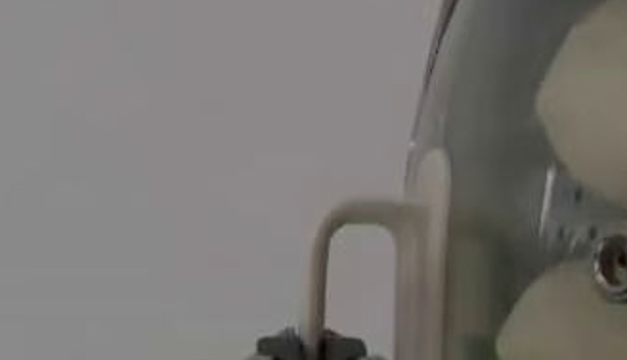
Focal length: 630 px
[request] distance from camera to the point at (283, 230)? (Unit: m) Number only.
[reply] 0.508
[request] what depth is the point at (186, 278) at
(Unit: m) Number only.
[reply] 0.497
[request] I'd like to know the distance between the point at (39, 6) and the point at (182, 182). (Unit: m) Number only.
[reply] 0.184
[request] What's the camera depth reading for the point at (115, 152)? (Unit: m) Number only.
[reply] 0.498
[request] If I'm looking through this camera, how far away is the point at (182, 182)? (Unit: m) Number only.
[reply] 0.502
